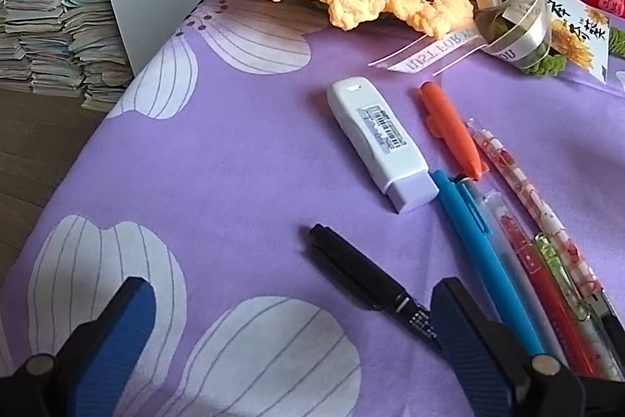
**Planning a pinch grasp: is the small white correction-tape stick at column 395, row 163 narrower than the 0.01 m finger gap?**
No.

**If you stretched a string from the small white correction-tape stick at column 395, row 163 straight to the orange marker at column 443, row 119, how long would it be?**
0.047 m.

